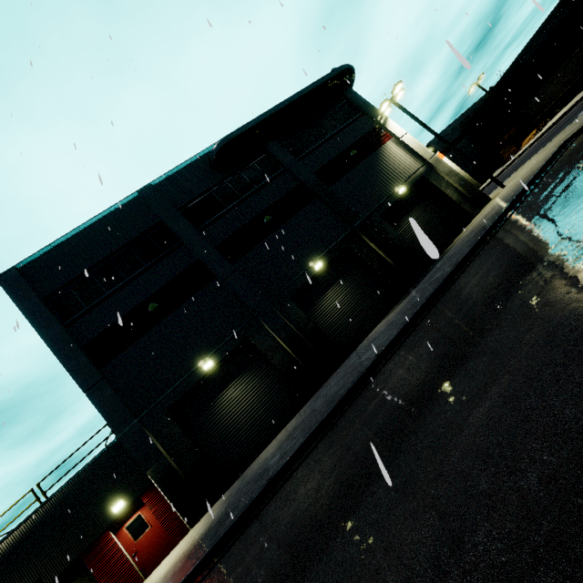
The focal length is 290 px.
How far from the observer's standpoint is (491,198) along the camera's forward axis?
20469 millimetres

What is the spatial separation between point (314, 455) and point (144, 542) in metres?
9.64

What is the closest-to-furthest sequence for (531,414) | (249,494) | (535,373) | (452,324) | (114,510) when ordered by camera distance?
1. (531,414)
2. (535,373)
3. (452,324)
4. (249,494)
5. (114,510)

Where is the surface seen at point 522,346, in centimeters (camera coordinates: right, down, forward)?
(332, 79, 419)

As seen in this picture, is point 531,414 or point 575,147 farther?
point 575,147

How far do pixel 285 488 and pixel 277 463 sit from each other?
5.48ft

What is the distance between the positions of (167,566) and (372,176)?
21.8 metres

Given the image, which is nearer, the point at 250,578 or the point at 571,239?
the point at 250,578

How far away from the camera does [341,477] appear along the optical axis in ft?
18.0

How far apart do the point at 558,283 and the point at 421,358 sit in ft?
10.5

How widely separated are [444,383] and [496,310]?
2012mm

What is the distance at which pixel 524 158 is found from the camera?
1115 inches

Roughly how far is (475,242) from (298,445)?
10.3 meters

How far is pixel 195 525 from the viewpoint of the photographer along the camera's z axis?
11922mm

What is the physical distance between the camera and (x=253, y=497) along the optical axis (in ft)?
26.4

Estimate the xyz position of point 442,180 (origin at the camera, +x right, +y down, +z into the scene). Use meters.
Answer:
(10.30, -7.56, 19.92)

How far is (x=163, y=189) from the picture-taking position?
680 inches

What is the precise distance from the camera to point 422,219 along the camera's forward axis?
1906 cm

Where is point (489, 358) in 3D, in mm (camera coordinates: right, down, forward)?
(3152, 1065, 4637)

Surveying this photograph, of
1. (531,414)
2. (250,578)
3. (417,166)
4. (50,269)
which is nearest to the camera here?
(531,414)

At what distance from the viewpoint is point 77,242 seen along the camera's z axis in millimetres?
15602

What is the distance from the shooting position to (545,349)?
12.3 ft

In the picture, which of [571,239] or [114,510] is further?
[114,510]
